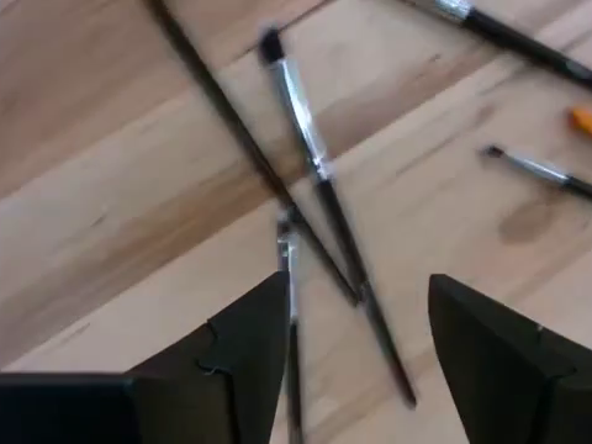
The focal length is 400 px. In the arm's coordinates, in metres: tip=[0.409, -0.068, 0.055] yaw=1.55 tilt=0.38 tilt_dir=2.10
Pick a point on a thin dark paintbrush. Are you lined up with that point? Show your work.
Thin dark paintbrush: at (184, 48)
Spot straight below the gripper: (313, 262)
Gap right in the picture ≈ -0.041 m
Gap up in the picture ≈ 0.070 m
Picture right, in the arm's axes = (cos(yaw), sin(yaw)) = (cos(1.55), sin(1.55)) = (0.021, 1.000)
Picture up, in the arm's axes = (-sin(yaw), cos(yaw)) = (-1.000, 0.021)
Move = gap right · picture right + gap up · picture up = -0.041 · (0.021, 1.000) + 0.070 · (-1.000, 0.021) = (-0.071, -0.040) m
New position = tip + move = (0.409, -0.068) + (-0.071, -0.040) = (0.338, -0.108) m
Length of the move = √((-0.071)² + (-0.040)²) = 0.081 m
Lined up (within 0.02 m)? 0.081 ≥ 0.02, so no
